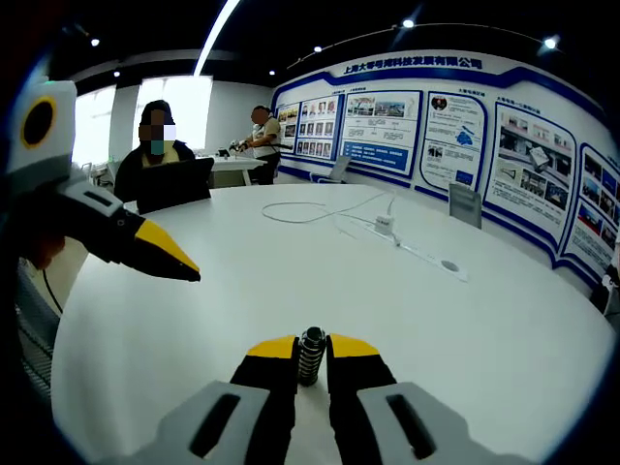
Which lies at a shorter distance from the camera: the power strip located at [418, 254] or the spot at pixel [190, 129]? power strip located at [418, 254]
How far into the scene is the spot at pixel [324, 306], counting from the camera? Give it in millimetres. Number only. 211
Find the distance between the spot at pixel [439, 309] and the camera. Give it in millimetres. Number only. 216
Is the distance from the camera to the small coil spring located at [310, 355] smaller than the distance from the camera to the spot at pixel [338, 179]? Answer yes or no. yes
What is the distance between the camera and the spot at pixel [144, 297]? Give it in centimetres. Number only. 16.4
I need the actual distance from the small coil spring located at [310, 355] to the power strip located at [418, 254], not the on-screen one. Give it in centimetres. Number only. 33.4
